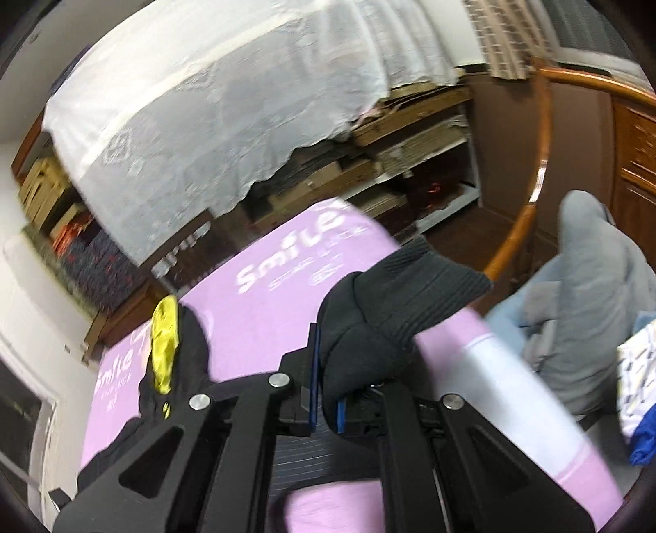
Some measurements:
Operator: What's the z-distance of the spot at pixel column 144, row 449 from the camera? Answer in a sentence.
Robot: From the lens, the spot at pixel column 144, row 449 is about 4.0 cm away.
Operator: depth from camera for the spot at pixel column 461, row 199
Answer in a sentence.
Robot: Looking through the camera, the spot at pixel column 461, row 199 is about 142.0 cm away.
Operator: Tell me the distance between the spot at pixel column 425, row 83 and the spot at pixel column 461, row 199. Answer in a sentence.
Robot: The 3D distance between the spot at pixel column 425, row 83 and the spot at pixel column 461, row 199 comes to 79.9 cm.
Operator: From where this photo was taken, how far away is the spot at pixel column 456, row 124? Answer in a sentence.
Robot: The depth of the spot at pixel column 456, row 124 is 101.4 cm.
